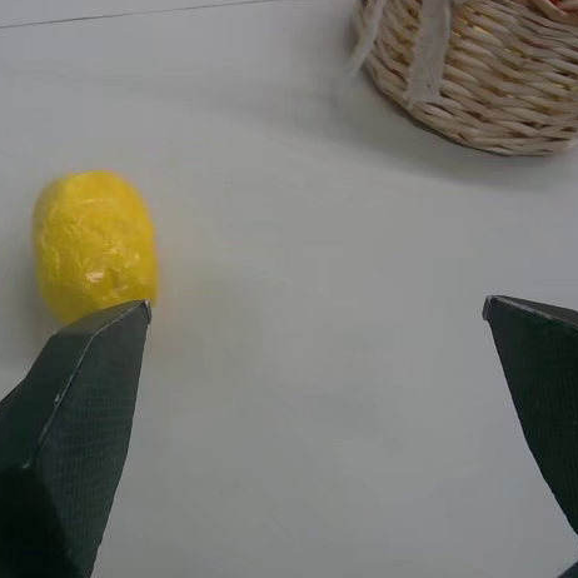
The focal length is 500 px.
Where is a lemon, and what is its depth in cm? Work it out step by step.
Pixel: (91, 222)
Opposite edges: (35, 254), (152, 235)
Size in pixels = sqrt((152 - 35)^2 + (254 - 235)^2) = 119 px
True size: about 4.3 cm
Distance from the camera = focal length * true size / size in pixels = 500 * 4.3 / 119 = 18.1 cm
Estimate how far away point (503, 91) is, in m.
0.293
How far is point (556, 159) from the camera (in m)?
0.349
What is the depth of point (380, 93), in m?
0.350
